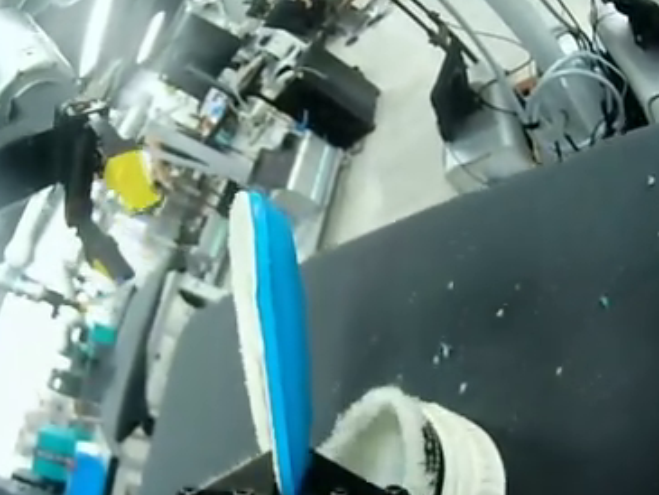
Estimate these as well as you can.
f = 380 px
**Distance of the point at (176,143) from the lens in feet? Number only.**
6.7

**How far from the point at (176,143) is the point at (396,60) in feet? Number only.**
5.1

**From the camera, how far is the point at (405,80) in feet? Number only.**
7.1

**Estimate the distance between the camera and the point at (188,138). Give it in feet. Number only.**
6.8

**ok so the point at (398,134) and the point at (412,226), which one is further away from the camera in this shot**
point at (398,134)

**What's the distance from my viewpoint to the point at (396,60) in feet? Number only.**
8.0

**What depth does the camera see the point at (112,266) at in feet? Number only.**
0.9

